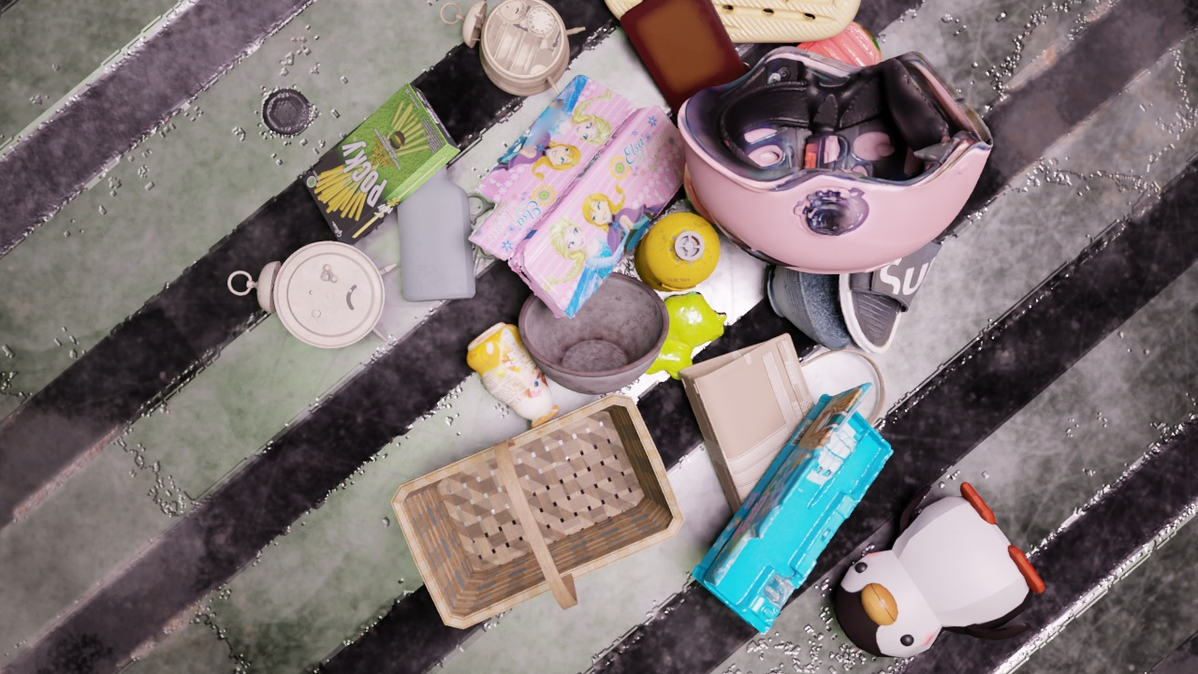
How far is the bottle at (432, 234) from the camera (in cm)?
86.6
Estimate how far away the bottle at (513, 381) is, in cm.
86.6
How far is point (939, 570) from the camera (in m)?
0.802
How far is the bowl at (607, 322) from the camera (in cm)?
84.9
